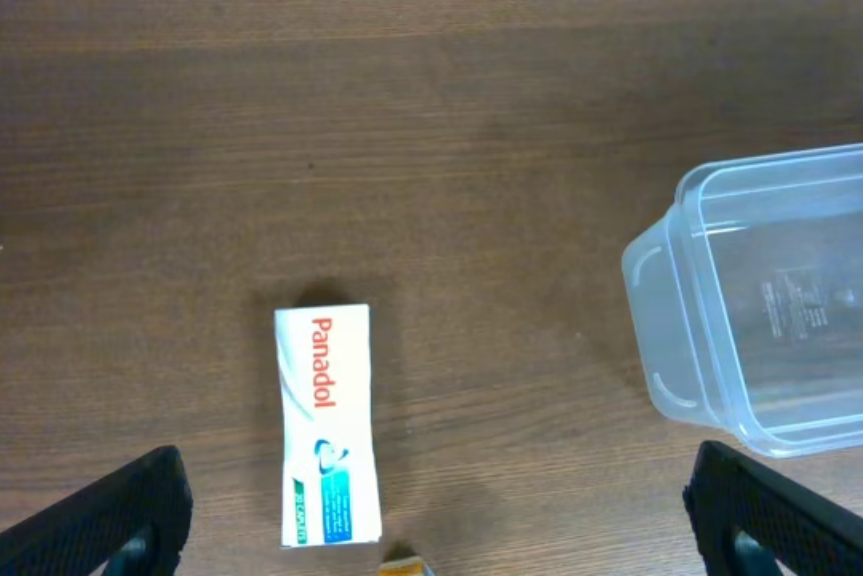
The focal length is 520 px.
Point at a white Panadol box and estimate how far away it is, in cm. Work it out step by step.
Location: (326, 424)
Edges: (284, 427), (372, 424)
Size in pixels = √((372 − 284)² + (427 − 424)²) = 88 px
Real size ≈ 4.5 cm
Depth = focal length × real size / size in pixels = 520 × 4.5 / 88 = 26.6 cm
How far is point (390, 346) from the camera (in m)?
0.310
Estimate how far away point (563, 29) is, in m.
0.365
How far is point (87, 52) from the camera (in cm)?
33.4
